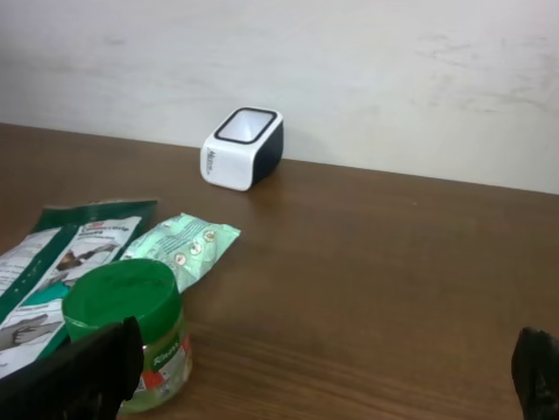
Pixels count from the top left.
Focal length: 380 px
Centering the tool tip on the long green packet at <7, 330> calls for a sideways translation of 9.5 inches to the left.
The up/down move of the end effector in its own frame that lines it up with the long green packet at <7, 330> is 5.3 inches down.
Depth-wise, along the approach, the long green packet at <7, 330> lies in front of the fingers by 5.9 inches.
